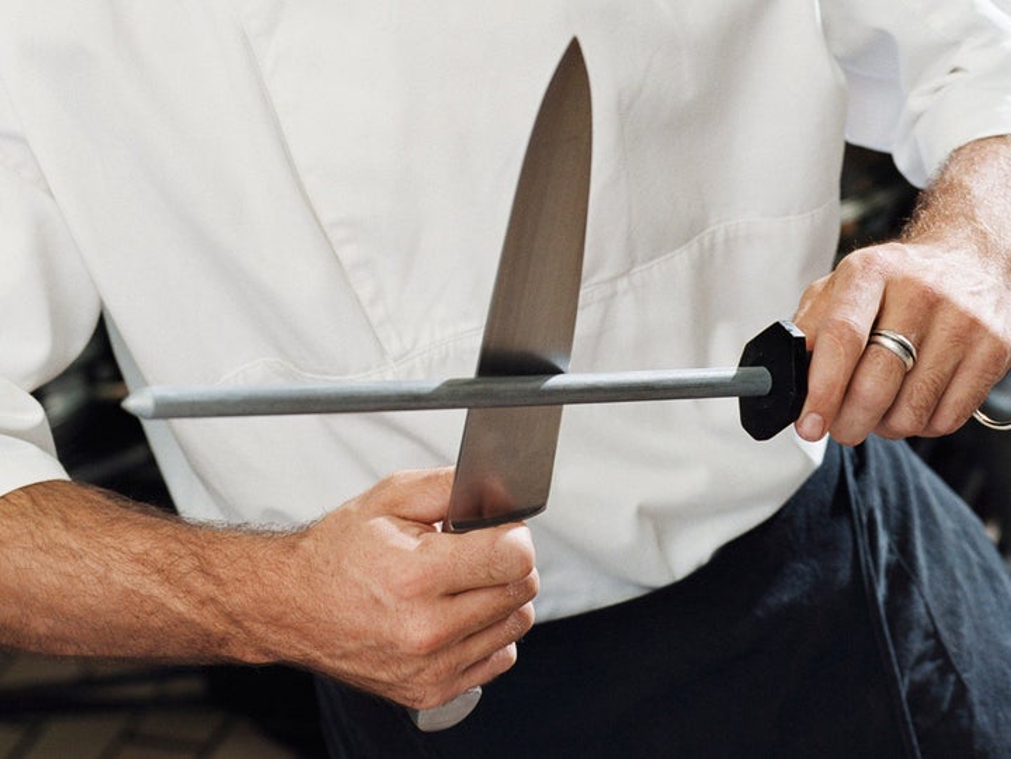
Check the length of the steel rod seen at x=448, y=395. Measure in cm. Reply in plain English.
The maximum extent of the steel rod seen at x=448, y=395 is roughly 26.9 cm.

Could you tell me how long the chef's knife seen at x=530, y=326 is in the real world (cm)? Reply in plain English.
The longest side of the chef's knife seen at x=530, y=326 is approximately 31.1 cm.

